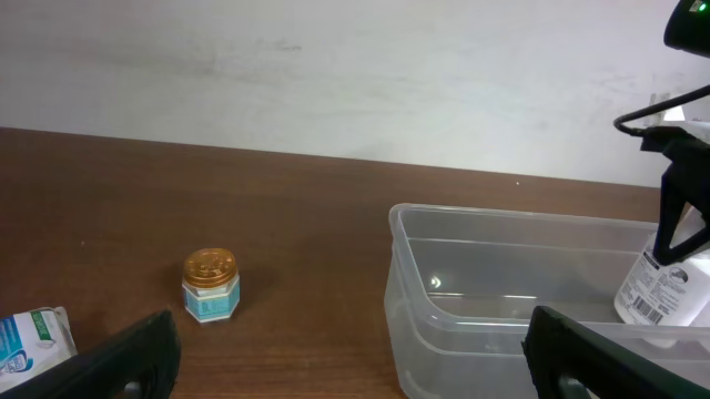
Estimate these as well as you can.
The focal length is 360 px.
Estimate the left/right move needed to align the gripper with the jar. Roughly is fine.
Best guess: 11 centimeters to the left.

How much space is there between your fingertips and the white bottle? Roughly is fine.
It's 37 centimeters.

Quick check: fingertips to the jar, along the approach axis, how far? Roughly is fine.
The jar: 15 centimeters.

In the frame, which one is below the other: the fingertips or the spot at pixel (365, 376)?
In the frame, the spot at pixel (365, 376) is below the fingertips.

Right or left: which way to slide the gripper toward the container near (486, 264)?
Hmm, right.

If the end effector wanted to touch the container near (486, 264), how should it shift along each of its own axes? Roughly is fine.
Go 13 centimeters to the right, 14 centimeters down and 22 centimeters forward.

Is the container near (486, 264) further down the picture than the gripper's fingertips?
No.

